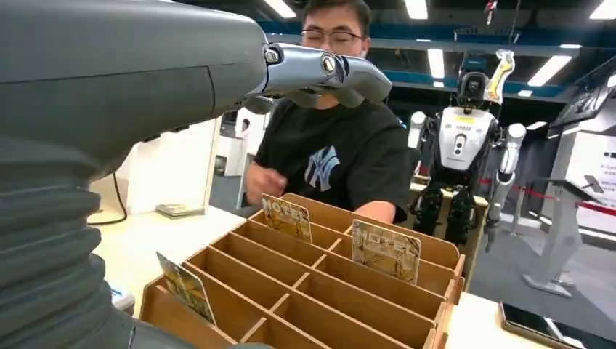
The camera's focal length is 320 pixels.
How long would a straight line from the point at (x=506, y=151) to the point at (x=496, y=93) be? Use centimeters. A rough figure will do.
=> I get 31 cm.
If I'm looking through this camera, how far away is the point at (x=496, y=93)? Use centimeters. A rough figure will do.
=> Somewhere near 162 cm.
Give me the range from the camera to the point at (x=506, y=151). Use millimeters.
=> That's 1624 mm.
